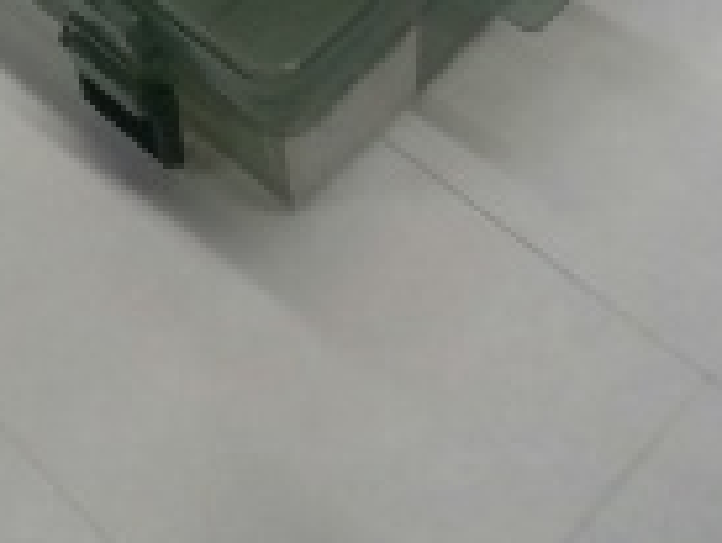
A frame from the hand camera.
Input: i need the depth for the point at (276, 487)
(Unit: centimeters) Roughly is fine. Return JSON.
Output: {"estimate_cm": 21}
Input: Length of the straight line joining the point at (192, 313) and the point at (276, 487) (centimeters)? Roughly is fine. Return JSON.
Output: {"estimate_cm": 4}
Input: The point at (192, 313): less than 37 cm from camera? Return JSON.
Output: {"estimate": true}
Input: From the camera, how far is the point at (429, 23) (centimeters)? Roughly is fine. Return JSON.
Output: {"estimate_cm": 22}
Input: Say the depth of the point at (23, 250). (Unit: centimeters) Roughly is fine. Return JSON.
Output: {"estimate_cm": 23}
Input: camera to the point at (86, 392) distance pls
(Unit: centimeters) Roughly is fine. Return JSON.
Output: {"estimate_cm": 21}
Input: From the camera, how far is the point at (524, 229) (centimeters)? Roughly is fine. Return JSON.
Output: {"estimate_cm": 22}
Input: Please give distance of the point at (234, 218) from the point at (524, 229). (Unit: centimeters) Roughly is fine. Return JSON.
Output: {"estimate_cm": 6}
